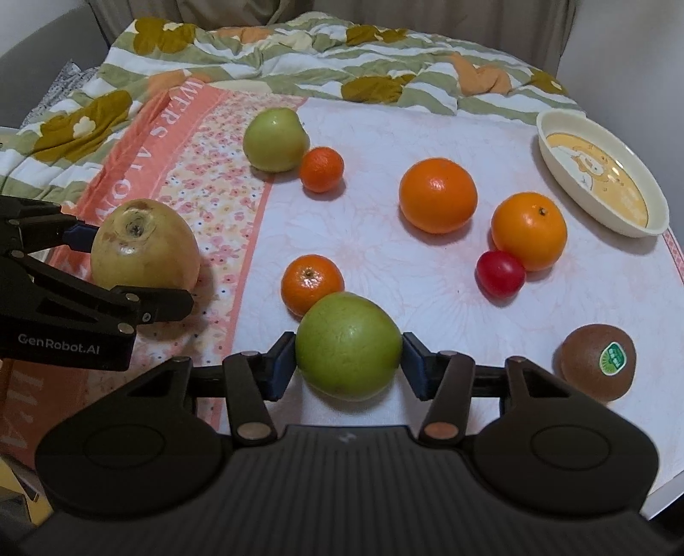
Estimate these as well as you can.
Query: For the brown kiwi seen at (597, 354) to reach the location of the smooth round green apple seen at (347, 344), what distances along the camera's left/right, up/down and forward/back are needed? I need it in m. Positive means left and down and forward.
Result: [0.150, -0.024, -0.023]
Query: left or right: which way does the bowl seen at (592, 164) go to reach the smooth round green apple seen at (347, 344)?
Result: left
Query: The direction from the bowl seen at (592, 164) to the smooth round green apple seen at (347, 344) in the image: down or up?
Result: down
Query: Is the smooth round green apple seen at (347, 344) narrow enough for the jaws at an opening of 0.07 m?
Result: yes
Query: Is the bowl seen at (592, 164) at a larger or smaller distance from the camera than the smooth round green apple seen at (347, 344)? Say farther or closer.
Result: farther
